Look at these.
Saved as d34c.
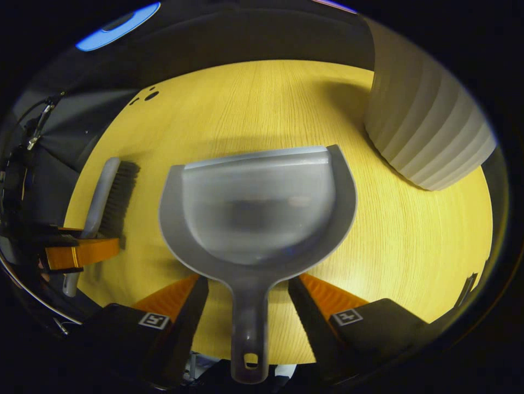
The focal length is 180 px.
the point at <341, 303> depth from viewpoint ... 0.08m.
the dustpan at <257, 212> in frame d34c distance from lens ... 0.17m.
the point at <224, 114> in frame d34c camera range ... 0.25m.
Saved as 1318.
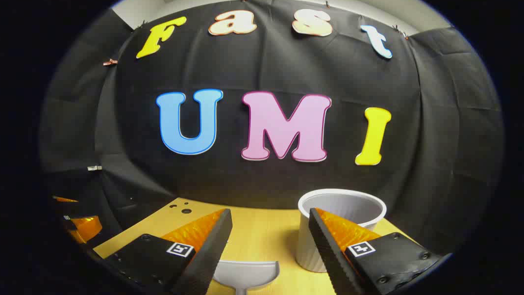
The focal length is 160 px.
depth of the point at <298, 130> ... 0.59m.
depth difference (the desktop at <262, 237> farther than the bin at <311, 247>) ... 0.23m.
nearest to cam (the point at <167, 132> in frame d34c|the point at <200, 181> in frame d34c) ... The point at <200, 181> in frame d34c.
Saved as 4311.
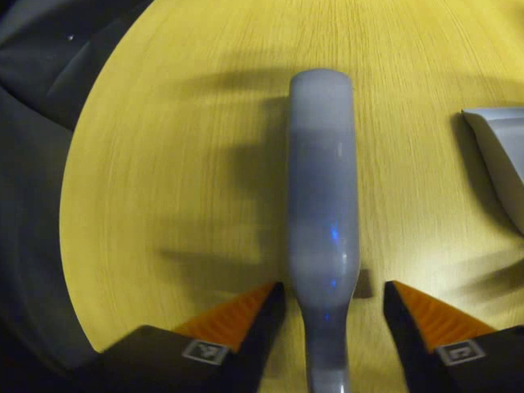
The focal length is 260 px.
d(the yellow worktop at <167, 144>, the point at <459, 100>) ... 0.26m.
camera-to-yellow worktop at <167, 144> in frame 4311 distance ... 0.21m.
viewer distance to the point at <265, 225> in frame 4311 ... 0.18m.
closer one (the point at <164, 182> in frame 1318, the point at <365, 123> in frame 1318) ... The point at <365, 123> in frame 1318.
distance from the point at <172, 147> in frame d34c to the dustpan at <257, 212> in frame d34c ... 0.18m.
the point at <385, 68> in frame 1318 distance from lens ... 0.50m.
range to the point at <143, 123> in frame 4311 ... 0.22m.
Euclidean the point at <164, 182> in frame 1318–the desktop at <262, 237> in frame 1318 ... 0.58m.
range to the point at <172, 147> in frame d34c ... 0.23m.
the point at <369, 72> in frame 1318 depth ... 0.52m.
